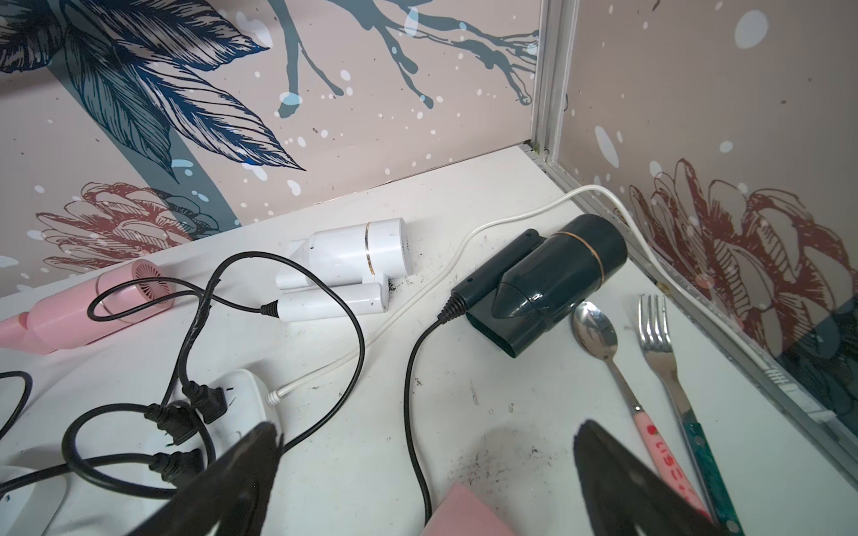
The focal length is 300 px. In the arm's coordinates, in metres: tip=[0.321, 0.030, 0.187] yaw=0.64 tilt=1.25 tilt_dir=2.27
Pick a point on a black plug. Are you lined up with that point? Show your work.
Black plug: at (207, 399)
Spot straight below the gripper: (462, 505)
Error right in the image ≈ -0.217 m
Error up in the image ≈ 0.075 m
Image right, in the arm's axes = (cos(yaw), sin(yaw)) = (cos(0.64), sin(0.64)) = (0.802, 0.597)
Image up, in the arm's axes = (-sin(yaw), cos(yaw)) = (-0.597, 0.802)
Move = error right * image right + error up * image up = -0.217 * (0.802, 0.597) + 0.075 * (-0.597, 0.802) = (-0.219, -0.069) m
New position = tip + move = (0.321, 0.030) + (-0.219, -0.069) = (0.102, -0.039) m
Distance to move = sqrt((-0.219)^2 + (-0.069)^2) = 0.230 m
Lined up (within 0.02 m)? 0.230 >= 0.02, so no
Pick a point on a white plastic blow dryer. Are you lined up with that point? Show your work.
White plastic blow dryer: at (355, 257)
Spot straight below the gripper: (462, 505)
Error right in the image ≈ -0.103 m
Error up in the image ≈ 0.212 m
Image right, in the arm's axes = (cos(yaw), sin(yaw)) = (cos(0.64), sin(0.64)) = (0.802, 0.597)
Image up, in the arm's axes = (-sin(yaw), cos(yaw)) = (-0.597, 0.802)
Move = error right * image right + error up * image up = -0.103 * (0.802, 0.597) + 0.212 * (-0.597, 0.802) = (-0.209, 0.109) m
New position = tip + move = (0.321, 0.030) + (-0.209, 0.109) = (0.112, 0.139) m
Distance to move = sqrt((-0.209)^2 + 0.109^2) = 0.236 m
Lined up (within 0.02 m)? 0.236 >= 0.02, so no
